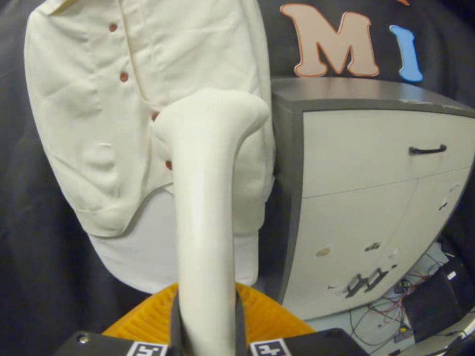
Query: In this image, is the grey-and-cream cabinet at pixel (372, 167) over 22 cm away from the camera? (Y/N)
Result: Y.
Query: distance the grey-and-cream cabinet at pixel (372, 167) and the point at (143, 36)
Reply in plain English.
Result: Roughly 38.9 cm.
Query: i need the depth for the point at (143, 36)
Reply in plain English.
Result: Close to 23.1 cm.
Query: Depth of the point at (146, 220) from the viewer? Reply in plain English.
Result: Approximately 35.2 cm.
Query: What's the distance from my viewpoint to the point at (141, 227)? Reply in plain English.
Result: It's about 35.9 cm away.
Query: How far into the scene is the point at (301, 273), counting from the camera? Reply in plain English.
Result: Around 44.4 cm.
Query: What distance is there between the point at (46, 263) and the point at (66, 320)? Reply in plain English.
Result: About 24.5 cm apart.
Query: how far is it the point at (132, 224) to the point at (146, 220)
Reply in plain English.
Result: About 2.8 cm apart.
